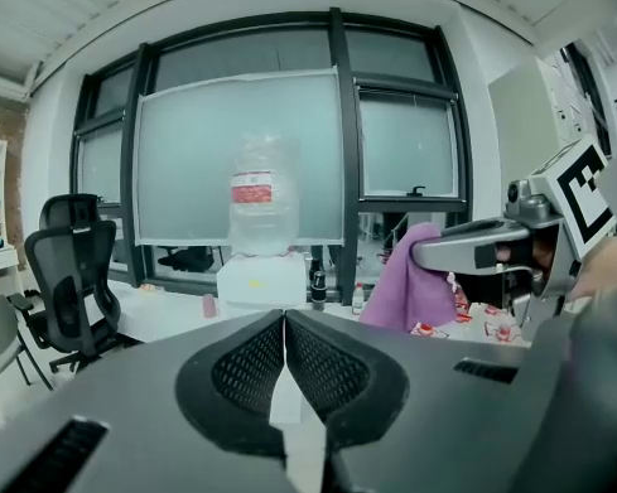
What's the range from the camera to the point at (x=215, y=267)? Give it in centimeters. 141.7 cm.
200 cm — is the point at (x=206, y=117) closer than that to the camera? Yes.
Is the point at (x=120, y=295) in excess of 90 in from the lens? No.
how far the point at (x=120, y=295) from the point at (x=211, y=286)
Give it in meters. 0.751 m.
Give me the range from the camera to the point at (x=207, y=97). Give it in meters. 0.996 m.
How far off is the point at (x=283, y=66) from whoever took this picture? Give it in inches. 40.2 in.
